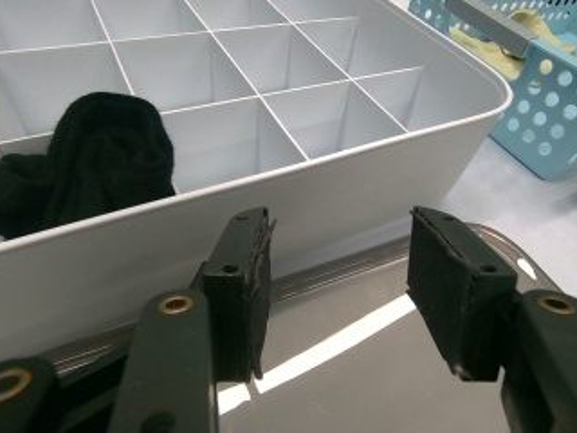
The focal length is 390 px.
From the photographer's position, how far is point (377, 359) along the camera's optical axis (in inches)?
7.05

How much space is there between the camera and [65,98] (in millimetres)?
242

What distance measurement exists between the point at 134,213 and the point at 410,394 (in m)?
0.137

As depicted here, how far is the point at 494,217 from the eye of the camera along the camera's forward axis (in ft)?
0.824

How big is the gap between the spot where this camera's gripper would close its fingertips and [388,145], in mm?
66

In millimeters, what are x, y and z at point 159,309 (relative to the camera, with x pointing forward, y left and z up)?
(68, 22, -16)

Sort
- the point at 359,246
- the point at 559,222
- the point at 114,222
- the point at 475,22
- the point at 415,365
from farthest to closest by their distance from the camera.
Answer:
the point at 475,22
the point at 559,222
the point at 359,246
the point at 415,365
the point at 114,222

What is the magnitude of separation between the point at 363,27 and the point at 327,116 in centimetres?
10.3

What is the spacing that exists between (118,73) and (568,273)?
289 millimetres

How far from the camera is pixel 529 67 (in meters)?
0.258

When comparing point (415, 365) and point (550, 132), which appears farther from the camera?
point (550, 132)

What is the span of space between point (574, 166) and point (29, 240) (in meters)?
0.333

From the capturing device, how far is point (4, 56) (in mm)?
213

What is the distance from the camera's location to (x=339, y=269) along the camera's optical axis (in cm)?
20.8

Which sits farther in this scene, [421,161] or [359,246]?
[359,246]

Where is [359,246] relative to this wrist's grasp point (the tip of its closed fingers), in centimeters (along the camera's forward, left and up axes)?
(11.1, -2.7, -1.5)

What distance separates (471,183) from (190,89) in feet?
0.684

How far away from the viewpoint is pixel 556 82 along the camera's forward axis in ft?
0.809

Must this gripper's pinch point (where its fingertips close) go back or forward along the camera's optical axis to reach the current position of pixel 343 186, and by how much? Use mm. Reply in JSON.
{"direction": "forward", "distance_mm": 61}

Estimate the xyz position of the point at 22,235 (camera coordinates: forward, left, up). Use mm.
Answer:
(137, 92, -7)

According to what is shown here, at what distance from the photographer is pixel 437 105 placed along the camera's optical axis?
255mm

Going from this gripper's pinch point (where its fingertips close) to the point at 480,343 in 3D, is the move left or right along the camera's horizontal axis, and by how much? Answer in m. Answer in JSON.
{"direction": "right", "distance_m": 0.024}

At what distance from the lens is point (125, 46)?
0.238 metres

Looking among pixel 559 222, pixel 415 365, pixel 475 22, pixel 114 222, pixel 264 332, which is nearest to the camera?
pixel 264 332

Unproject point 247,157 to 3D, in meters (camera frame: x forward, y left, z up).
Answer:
(0.239, 0.024, 0.036)

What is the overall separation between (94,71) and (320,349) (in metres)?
0.207

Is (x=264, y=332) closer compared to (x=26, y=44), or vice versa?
(x=264, y=332)
